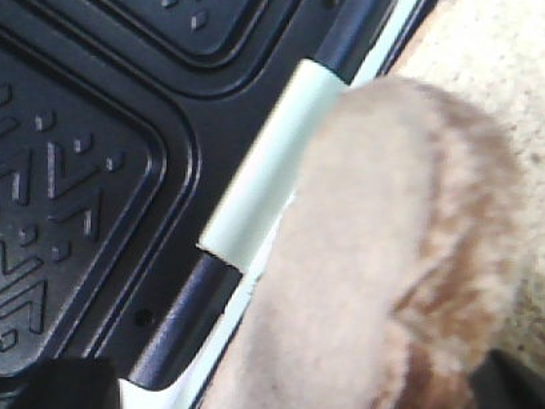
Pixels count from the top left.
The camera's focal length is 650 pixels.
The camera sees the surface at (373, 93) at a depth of 5.0 inches.
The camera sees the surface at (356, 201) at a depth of 4.4 inches.
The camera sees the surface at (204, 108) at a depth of 8.7 inches.
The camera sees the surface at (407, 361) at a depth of 3.2 inches.
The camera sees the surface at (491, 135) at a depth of 4.0 inches.
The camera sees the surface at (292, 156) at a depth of 9.2 inches.
